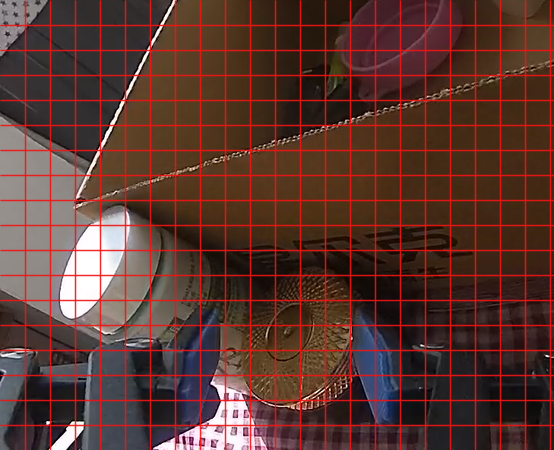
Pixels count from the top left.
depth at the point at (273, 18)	34.4 cm
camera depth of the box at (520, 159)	12.6 cm
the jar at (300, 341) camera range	20.4 cm
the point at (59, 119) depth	109.8 cm
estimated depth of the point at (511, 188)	14.0 cm
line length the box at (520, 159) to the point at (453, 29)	16.5 cm
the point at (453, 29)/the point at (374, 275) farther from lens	the point at (453, 29)
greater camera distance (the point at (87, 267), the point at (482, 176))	the point at (87, 267)
